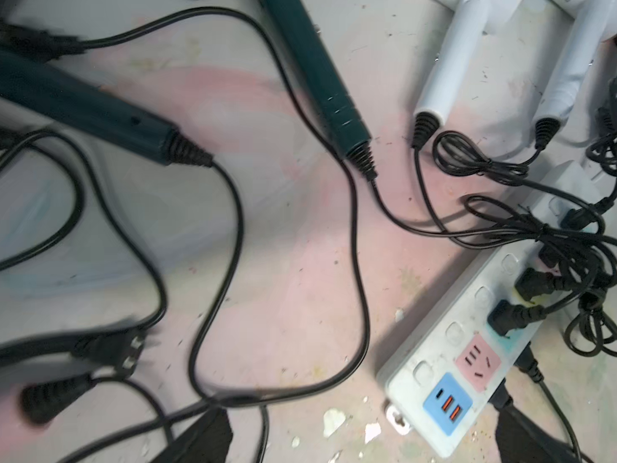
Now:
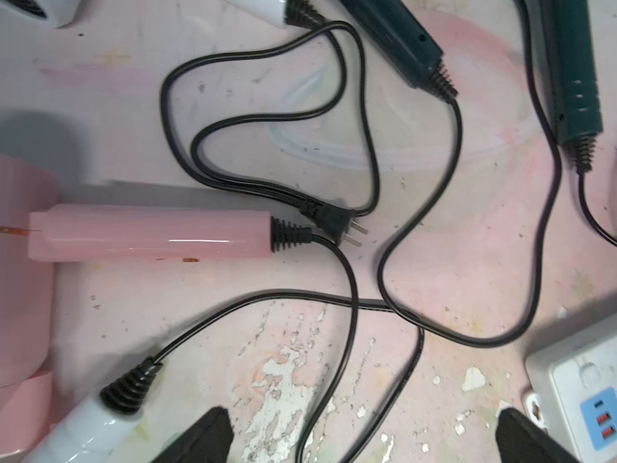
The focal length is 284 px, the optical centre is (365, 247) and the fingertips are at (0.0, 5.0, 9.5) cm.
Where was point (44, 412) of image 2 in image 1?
out of view
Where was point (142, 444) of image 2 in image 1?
out of view
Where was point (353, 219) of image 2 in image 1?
[138, 337]
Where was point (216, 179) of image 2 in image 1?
out of view
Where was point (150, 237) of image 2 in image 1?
out of view
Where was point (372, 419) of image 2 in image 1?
out of view
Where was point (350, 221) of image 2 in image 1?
[133, 343]
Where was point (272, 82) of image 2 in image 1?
out of view
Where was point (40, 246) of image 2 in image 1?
out of view
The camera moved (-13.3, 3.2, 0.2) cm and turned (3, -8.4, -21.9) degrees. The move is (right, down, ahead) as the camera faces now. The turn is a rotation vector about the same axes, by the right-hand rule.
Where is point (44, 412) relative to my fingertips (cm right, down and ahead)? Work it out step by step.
In image 1: out of view, so can't triangulate
Estimated depth ≈ 17.1 cm
Right of the camera ≈ -19.5 cm
Down from the camera ≈ 9.2 cm
From the fingertips = (right, down, depth) − fingertips = (-19.5, 9.2, 17.1) − (0.0, 5.0, 9.5) = (-19.5, 4.2, 7.6) cm
Would the fingertips close on that exact spot? no
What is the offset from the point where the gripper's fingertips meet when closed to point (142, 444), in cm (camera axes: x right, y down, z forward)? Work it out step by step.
In image 1: out of view, so can't triangulate
Estimated depth ≈ 18.8 cm
Right of the camera ≈ -14.8 cm
Down from the camera ≈ 12.2 cm
From the fingertips = (right, down, depth) − fingertips = (-14.8, 12.2, 18.8) − (0.0, 5.0, 9.5) = (-14.8, 7.2, 9.3) cm
Would the fingertips close on that exact spot? no
